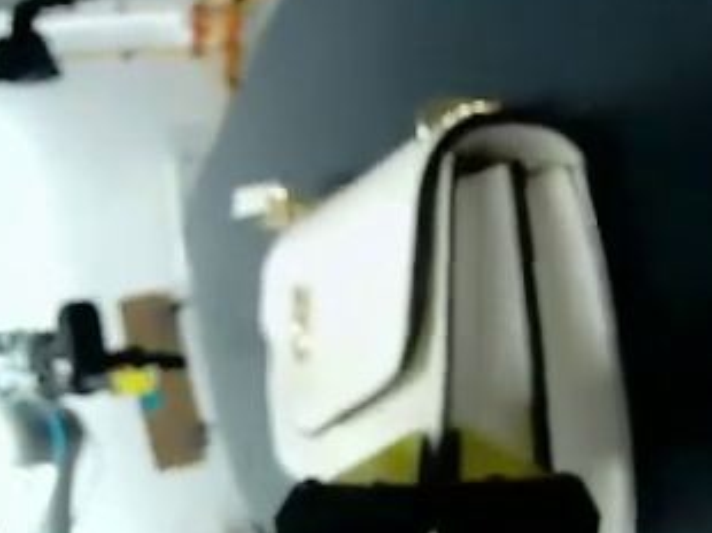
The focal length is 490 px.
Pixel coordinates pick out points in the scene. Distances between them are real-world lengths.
range the spot at (623, 205) to the spot at (680, 492):
3.5 in.
the spot at (97, 111) depth (from camera):
103.3 in.
the spot at (58, 345) distance to camera:
19.8 in.
camera-nearest of the spot at (106, 472) and the spot at (680, 492):
The spot at (680, 492).
